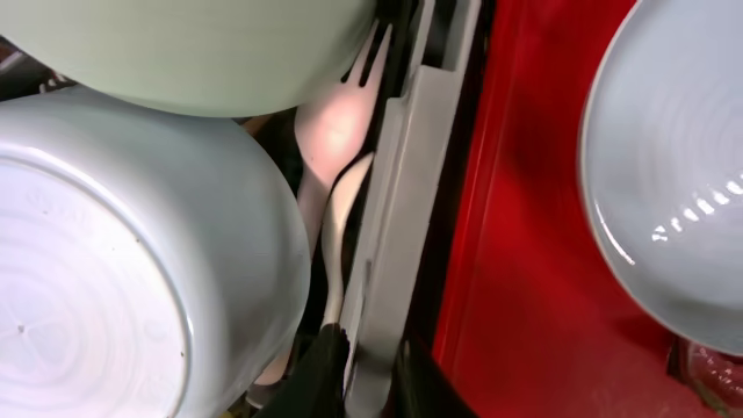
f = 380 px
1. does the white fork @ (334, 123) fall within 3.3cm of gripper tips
nope
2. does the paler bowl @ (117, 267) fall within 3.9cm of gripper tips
nope
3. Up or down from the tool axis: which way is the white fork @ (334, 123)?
up
